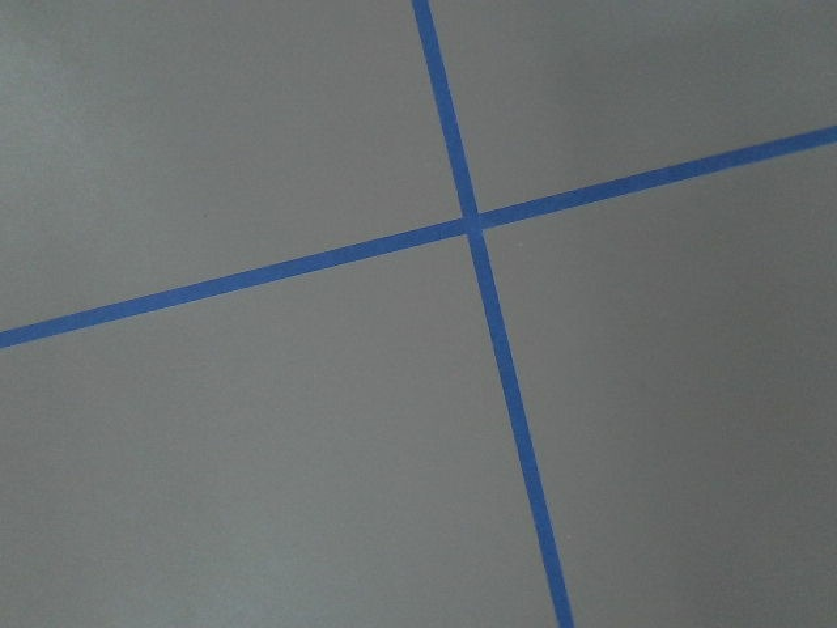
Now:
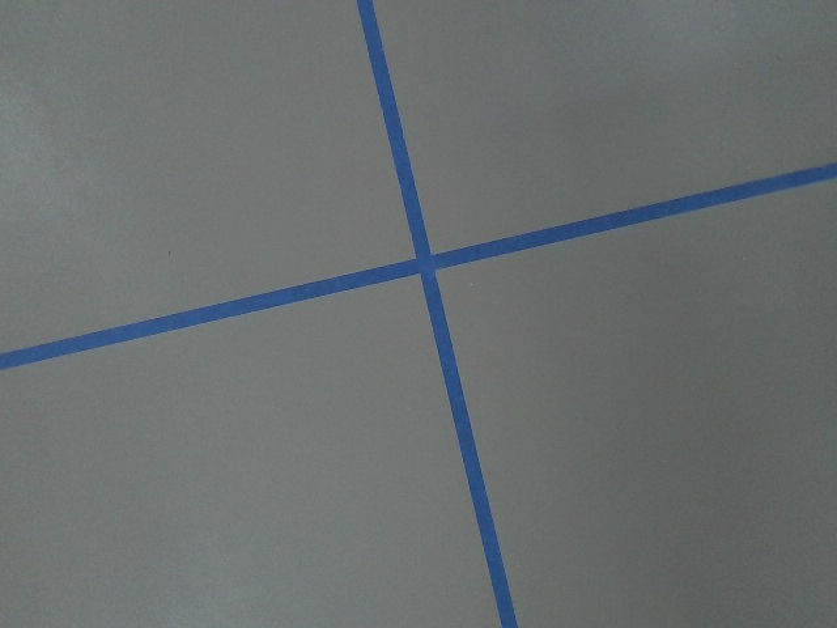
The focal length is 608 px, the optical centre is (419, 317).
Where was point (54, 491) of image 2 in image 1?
[93, 462]
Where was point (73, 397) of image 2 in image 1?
[111, 366]
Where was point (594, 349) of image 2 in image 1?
[651, 312]
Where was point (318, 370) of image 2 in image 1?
[361, 337]
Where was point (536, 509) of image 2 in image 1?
[590, 479]
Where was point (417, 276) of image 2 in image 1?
[464, 237]
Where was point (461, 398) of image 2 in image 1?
[510, 364]
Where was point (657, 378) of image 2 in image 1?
[718, 342]
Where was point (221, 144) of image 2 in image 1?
[256, 100]
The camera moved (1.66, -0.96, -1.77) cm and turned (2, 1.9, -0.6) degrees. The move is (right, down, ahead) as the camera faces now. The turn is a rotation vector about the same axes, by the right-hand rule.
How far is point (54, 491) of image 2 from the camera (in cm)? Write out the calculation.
Match in image 1: (93, 462)
Lens distortion: small
Without the rotation = (93, 462) rotated by (-2, -1.9, 0.6) degrees = (62, 484)
Parallax in x = 62 - 54 = 8 px, too small to triangulate
Estimated depth ≈ 38.9 cm
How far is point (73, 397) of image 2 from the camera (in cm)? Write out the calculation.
Match in image 1: (111, 366)
Lens distortion: small
Without the rotation = (111, 366) rotated by (-2, -1.9, 0.6) degrees = (83, 385)
Parallax in y = 385 - 397 = -12 px
Pixels from centre = 385 - 317 = 68 px
Depth = (focal length × move down - pixels from centre × move ahead) / parallax = (608 × (-0.96) - 68 × (-1.77)) / (-12) = (-583.68 - (-120.36)) / (-12) = -463.32 / (-12) = 38.6 cm
